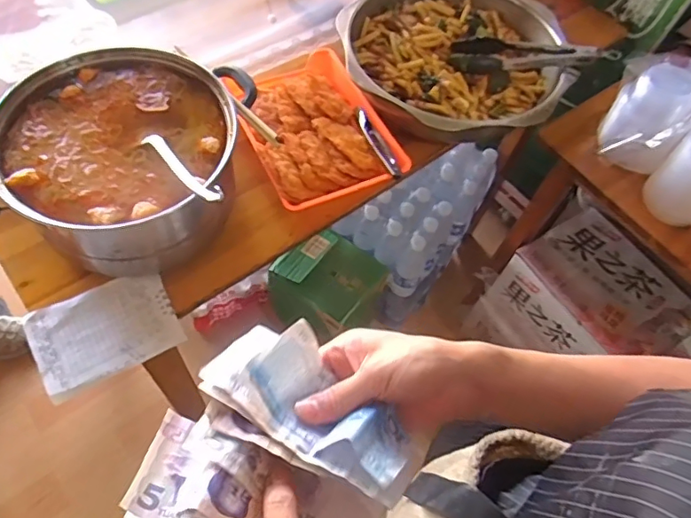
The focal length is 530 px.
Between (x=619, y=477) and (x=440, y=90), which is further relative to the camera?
(x=440, y=90)

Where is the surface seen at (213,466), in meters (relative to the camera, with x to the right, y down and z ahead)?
(-0.076, 0.120, 0.305)

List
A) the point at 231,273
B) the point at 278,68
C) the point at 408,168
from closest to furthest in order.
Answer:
the point at 231,273
the point at 408,168
the point at 278,68

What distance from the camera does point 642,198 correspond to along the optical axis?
86.0 cm

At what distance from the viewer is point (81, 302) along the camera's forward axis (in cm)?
67.9

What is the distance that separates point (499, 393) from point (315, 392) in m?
0.12

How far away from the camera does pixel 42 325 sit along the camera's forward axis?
25.86 inches

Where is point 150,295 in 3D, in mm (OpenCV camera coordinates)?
(-261, 49, 704)

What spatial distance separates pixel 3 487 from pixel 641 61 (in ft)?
5.11

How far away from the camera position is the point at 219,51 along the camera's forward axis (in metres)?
0.97

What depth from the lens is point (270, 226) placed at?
779 millimetres

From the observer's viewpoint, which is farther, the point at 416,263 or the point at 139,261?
the point at 416,263

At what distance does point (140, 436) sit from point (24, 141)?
2.766ft

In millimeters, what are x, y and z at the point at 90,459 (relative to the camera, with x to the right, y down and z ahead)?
(-648, 509, 1331)

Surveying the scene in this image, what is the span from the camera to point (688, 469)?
0.22 m

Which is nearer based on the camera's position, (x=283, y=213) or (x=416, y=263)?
(x=283, y=213)

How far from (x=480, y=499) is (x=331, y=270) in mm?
865

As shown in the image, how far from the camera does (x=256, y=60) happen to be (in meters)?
0.94

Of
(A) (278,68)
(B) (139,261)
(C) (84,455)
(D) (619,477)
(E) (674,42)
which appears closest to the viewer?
(D) (619,477)

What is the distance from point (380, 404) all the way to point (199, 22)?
89.5 centimetres

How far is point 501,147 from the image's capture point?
1.33 metres

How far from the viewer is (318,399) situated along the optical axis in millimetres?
347

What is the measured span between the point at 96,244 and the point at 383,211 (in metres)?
0.73
